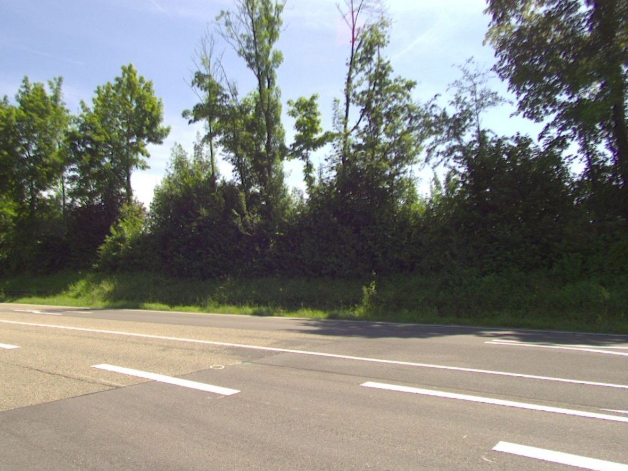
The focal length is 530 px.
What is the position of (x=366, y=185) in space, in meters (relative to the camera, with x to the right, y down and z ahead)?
(2.17, -2.03, 23.17)

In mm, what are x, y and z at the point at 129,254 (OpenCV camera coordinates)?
(-10906, 1063, 30226)

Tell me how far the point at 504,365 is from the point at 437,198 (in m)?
15.2

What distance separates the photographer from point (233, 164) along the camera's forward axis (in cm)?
2608

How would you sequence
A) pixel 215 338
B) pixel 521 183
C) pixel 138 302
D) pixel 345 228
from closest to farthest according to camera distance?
pixel 215 338
pixel 521 183
pixel 345 228
pixel 138 302

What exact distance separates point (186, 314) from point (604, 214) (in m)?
14.8

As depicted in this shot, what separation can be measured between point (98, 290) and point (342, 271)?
52.1 feet

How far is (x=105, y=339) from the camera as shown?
11.3 metres

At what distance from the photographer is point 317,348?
32.6 ft

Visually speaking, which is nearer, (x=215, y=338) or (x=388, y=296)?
(x=215, y=338)

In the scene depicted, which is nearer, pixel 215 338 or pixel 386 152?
pixel 215 338

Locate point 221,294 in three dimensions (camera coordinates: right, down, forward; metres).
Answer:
(-4.33, 2.64, 24.28)

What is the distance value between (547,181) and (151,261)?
65.4 ft

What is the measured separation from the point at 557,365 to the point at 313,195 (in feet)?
53.8

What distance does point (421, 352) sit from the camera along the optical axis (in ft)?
30.7

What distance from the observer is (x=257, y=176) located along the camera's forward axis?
26.7 metres

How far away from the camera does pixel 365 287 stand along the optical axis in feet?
69.3

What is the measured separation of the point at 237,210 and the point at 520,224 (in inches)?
503

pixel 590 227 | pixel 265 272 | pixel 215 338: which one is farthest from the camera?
pixel 265 272

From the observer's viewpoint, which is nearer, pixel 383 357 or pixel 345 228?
pixel 383 357

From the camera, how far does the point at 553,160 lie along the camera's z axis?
18.2m

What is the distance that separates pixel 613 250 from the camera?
17.4 metres

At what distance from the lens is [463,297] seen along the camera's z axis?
18477mm
